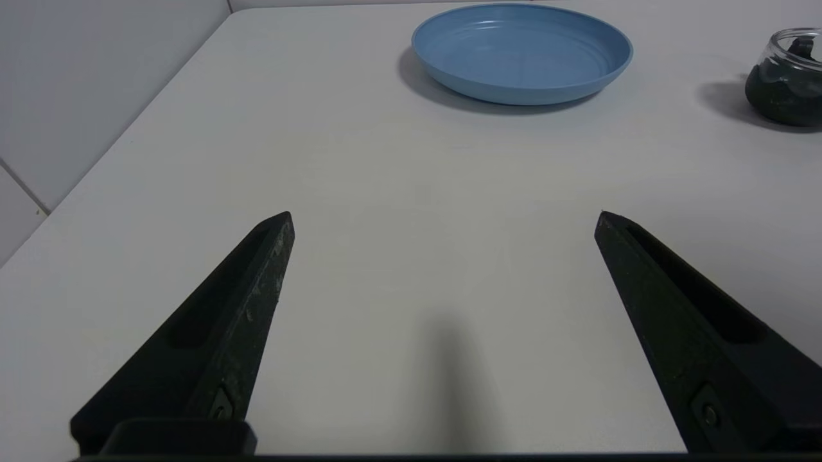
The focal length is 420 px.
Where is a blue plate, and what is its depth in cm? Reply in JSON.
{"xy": [529, 55], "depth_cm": 40.7}
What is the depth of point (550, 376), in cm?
18.2
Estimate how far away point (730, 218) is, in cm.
24.6
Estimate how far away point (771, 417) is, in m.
0.062
